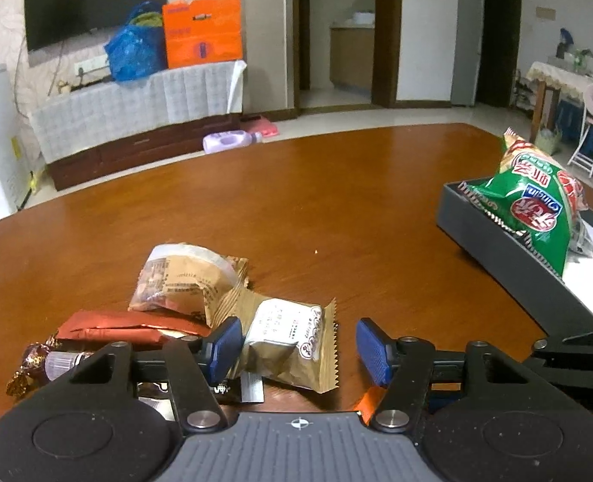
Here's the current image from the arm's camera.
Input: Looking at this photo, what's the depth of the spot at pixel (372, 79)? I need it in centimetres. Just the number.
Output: 273.1
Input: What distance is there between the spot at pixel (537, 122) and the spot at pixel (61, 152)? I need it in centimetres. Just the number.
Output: 343.3
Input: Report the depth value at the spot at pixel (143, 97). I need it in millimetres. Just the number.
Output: 1442
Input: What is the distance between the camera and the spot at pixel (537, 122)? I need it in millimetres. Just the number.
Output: 2006
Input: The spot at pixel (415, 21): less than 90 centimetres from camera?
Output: No.
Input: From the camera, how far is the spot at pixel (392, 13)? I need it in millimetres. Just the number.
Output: 2169
